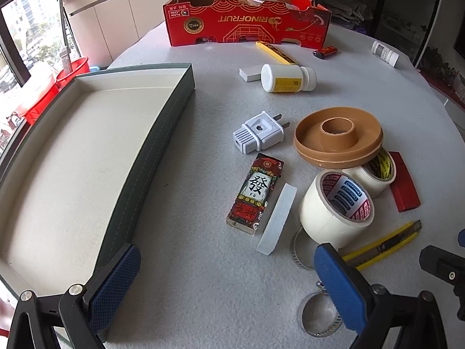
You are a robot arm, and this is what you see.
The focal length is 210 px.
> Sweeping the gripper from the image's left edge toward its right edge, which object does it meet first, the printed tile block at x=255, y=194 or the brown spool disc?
The printed tile block
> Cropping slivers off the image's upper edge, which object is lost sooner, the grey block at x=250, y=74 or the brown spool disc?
The grey block
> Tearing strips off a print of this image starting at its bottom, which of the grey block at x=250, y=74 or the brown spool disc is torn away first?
The brown spool disc
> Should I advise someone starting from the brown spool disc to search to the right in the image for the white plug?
No
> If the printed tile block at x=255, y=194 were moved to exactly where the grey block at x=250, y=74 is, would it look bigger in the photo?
No
